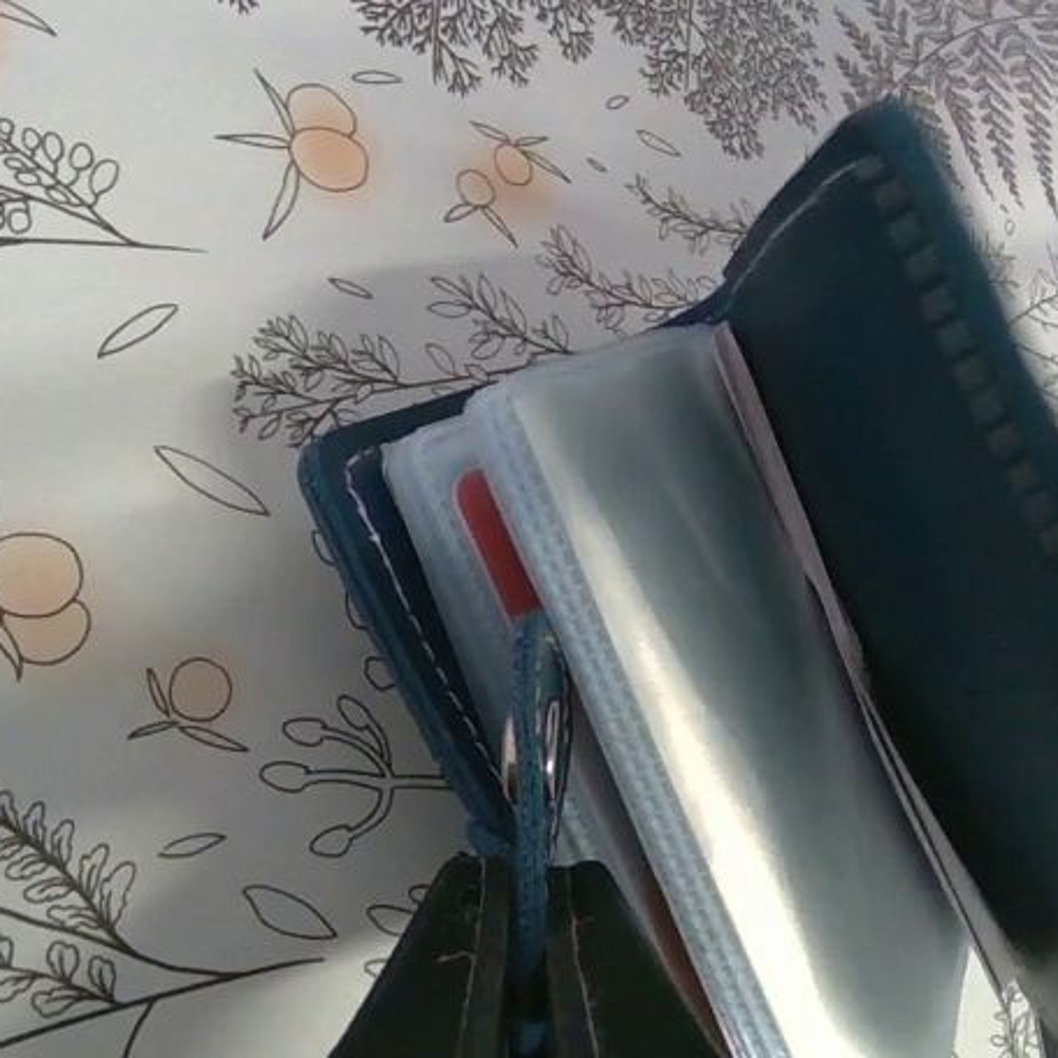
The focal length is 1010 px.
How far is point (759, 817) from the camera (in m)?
0.106
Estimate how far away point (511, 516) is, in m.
0.100
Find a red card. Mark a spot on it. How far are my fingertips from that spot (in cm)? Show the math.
Where the fingertips would meet: at (529, 917), depth ≈ 9.5 cm
Red card: at (481, 516), depth ≈ 10.3 cm
Ahead = object depth − fingertip depth = 10.3 − 9.5 = 0.8 cm
Right of the fingertips ≈ -0.5 cm
Down from the fingertips ≈ -3.8 cm
Distance = √(ahead² + right² + down²) = √(0.8² + (-0.5)² + (-3.8)²) = 3.9 cm
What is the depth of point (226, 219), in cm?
12.0
